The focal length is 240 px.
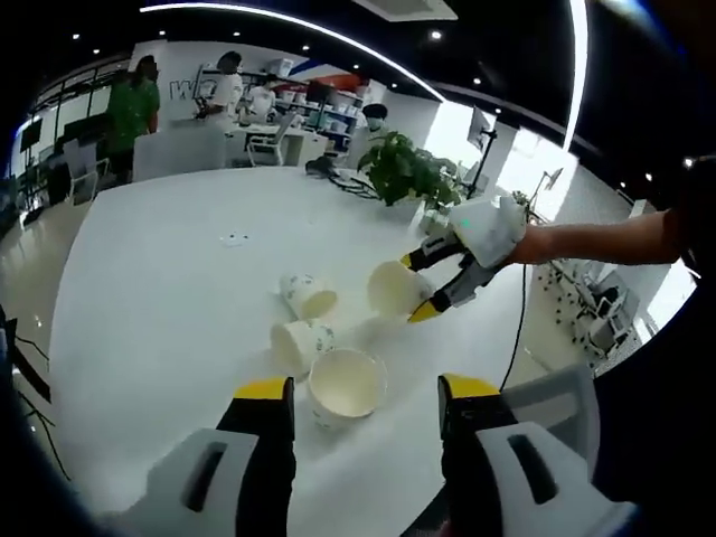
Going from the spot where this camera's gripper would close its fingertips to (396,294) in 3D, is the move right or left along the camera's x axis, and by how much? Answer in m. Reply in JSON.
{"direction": "right", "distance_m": 0.045}

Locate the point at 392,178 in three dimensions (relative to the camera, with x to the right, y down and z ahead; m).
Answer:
(0.093, -0.298, 0.753)

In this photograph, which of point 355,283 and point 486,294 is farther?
point 486,294

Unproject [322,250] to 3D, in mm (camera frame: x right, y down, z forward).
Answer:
(-98, -41, 553)

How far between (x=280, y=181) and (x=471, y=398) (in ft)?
3.168

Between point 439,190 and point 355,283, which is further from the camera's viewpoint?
point 439,190

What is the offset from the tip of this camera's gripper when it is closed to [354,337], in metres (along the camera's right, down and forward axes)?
(-0.014, 0.063, 0.248)

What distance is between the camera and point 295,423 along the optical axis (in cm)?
23.1

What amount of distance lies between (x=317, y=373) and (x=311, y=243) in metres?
0.400

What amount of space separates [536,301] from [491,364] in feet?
9.853

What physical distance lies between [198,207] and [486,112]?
628.6 centimetres

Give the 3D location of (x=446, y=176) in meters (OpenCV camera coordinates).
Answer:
(0.295, -0.325, 0.764)

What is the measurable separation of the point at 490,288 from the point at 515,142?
5.583 meters

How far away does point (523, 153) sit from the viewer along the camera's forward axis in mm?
4091

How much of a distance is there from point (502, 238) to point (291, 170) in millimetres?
1058

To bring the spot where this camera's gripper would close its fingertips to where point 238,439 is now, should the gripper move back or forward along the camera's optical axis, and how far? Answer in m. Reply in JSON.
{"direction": "back", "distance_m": 0.073}

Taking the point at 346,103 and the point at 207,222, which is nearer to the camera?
the point at 207,222

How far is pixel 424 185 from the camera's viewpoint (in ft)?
2.454

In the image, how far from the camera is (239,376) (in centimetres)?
25.5

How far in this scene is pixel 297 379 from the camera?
11.09 inches

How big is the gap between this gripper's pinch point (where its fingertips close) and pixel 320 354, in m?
0.170

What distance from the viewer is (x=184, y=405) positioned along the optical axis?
18.7 centimetres

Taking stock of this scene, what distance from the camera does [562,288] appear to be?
3.246 meters

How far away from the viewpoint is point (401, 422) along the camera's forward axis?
0.877 feet

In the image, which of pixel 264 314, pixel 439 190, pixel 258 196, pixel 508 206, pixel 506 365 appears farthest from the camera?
pixel 439 190

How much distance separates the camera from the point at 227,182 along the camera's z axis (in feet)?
2.410

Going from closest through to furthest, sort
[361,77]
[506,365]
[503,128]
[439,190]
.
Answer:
1. [506,365]
2. [439,190]
3. [503,128]
4. [361,77]
